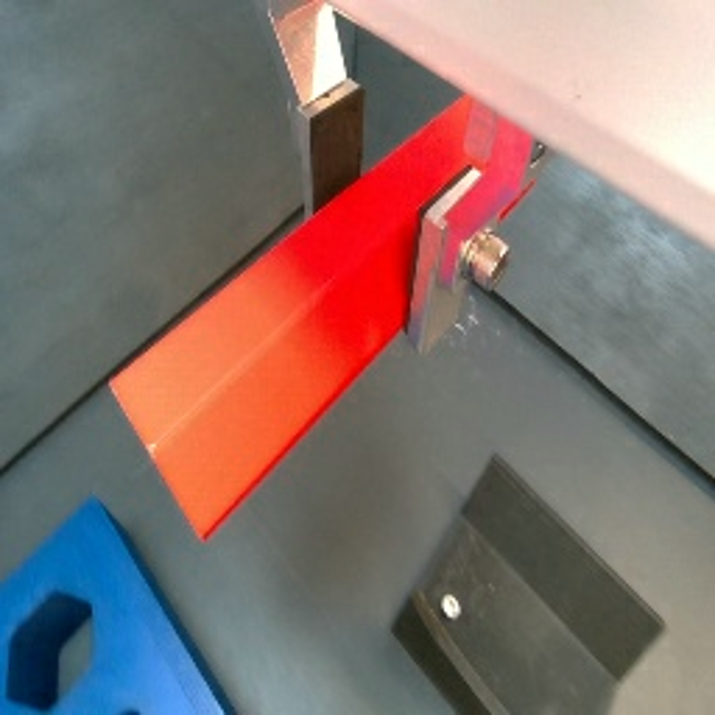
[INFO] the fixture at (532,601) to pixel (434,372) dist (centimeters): 14.5
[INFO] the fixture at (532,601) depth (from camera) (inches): 11.2
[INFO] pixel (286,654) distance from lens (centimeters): 27.0
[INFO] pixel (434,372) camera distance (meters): 0.363
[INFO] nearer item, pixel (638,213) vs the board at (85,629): board at (85,629)
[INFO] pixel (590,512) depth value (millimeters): 318
